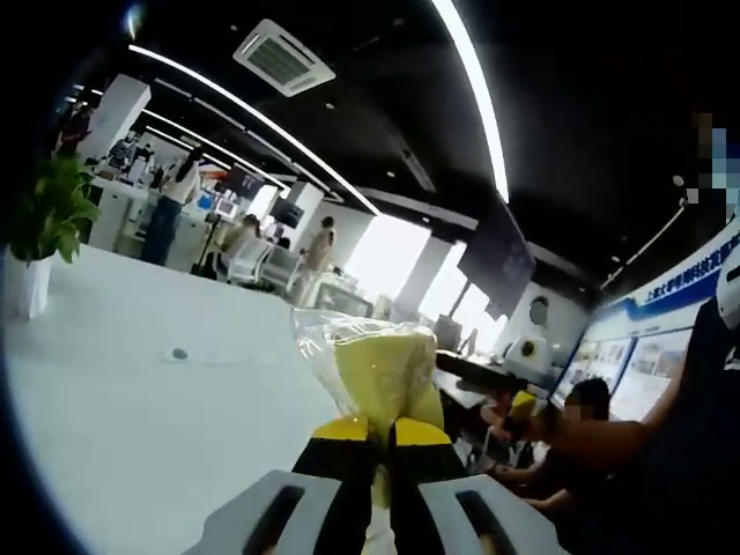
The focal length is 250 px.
How far away does the point at (352,94) sit from the point where this was shot? I need it in feet. 6.6
How far away does the point at (258,132) sit from the point where this was shot? I need it in feet. 11.9
How far away does the point at (516,180) sit from the point where this was shot? I need it in feet. 7.1
